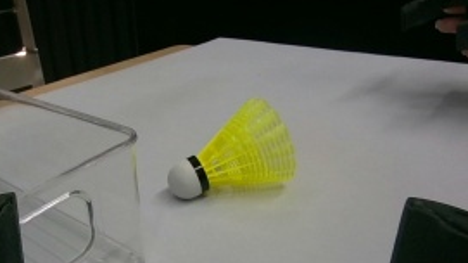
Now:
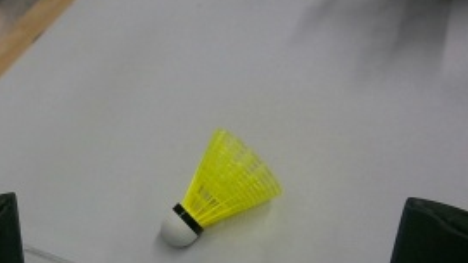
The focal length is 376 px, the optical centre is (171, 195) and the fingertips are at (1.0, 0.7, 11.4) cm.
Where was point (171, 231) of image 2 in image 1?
[178, 180]
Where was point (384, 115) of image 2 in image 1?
[412, 153]
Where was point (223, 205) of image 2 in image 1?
[238, 169]
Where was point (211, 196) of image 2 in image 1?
[229, 157]
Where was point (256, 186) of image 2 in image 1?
[276, 160]
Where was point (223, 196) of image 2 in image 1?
[241, 160]
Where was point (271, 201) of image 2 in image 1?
[286, 187]
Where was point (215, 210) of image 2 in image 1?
[228, 172]
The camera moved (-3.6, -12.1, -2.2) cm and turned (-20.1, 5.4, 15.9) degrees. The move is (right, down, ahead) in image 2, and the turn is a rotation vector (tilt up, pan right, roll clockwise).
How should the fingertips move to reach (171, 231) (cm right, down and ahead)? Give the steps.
In image 1: (178, 180)
Lens distortion: small
Without the rotation = (178, 180) rotated by (20.1, -5.4, -15.9) degrees = (118, 45)
Shift in y = 45 - 231 = -186 px
Pixels from centre = 45 - 195 = -150 px
Depth = (focal length * move down - pixels from centre * move ahead) / shift = (376 * (-12.1) - (-150) * (-2.2)) / (-186) = (-4549.6 - 330) / (-186) = -4879.6 / (-186) = 26.2 cm
Right of the camera = (x - centre x) * depth / focal length = (171 - 171) * 26.2 / 376 = 0.0 cm
Down from the camera = (y - centre y) * depth / focal length = (231 - 195) * 26.2 / 376 = 2.5 cm
Offset = (right, down, depth) - fingertips = (0.0, 2.5, 26.2) - (1.0, 0.7, 11.4) = (-1.0, 1.8, 14.8) cm
Would the fingertips close on that exact spot? no
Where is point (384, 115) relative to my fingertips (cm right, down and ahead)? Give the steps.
In image 1: (412, 153)
Lens distortion: small
Without the rotation = (412, 153) rotated by (20.1, -5.4, -15.9) degrees = (353, -53)
Shift in y = -53 - 115 = -168 px
Pixels from centre = -53 - 195 = -248 px
Depth = (focal length * move down - pixels from centre * move ahead) / shift = (376 * (-12.1) - (-248) * (-2.2)) / (-168) = (-4549.6 - 545.6) / (-168) = -5095.2 / (-168) = 30.3 cm
Right of the camera: about 17.3 cm
Down from the camera: about -6.6 cm
Offset = (right, down, depth) - fingertips = (17.3, -6.6, 30.3) - (1.0, 0.7, 11.4) = (16.3, -7.3, 18.9) cm
Would the fingertips close on that exact spot? no
